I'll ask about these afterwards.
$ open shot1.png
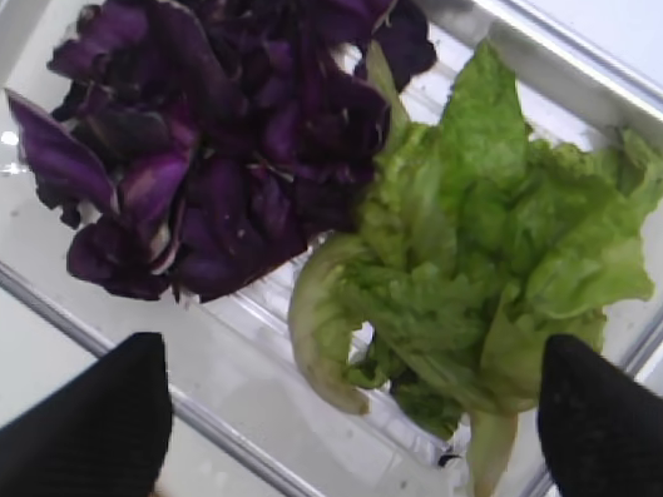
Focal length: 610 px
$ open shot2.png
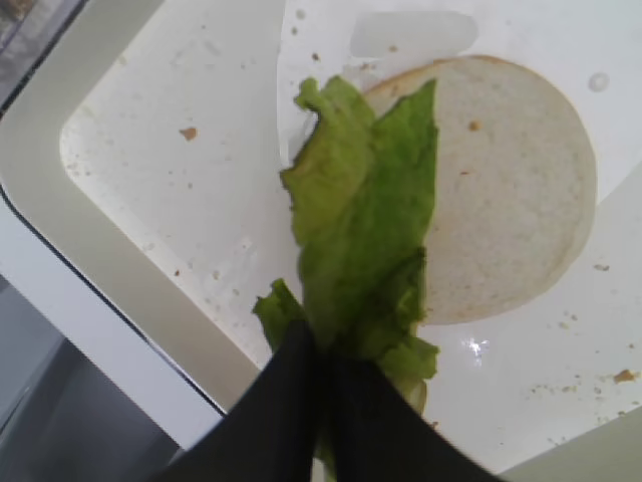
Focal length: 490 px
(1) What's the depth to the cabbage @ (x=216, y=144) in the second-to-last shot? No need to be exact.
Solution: 19 cm.
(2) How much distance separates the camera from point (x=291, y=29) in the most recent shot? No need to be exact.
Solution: 17 cm.
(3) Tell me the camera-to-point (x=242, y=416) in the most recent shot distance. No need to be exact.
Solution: 8 cm.
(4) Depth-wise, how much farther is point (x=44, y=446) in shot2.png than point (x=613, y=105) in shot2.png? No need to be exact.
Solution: 20 cm.
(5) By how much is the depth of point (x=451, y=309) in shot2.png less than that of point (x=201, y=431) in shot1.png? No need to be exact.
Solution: 4 cm.
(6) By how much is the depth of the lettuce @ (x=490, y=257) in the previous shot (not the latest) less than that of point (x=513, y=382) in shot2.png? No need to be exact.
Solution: 4 cm.
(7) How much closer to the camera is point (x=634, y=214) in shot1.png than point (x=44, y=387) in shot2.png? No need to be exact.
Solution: 23 cm.
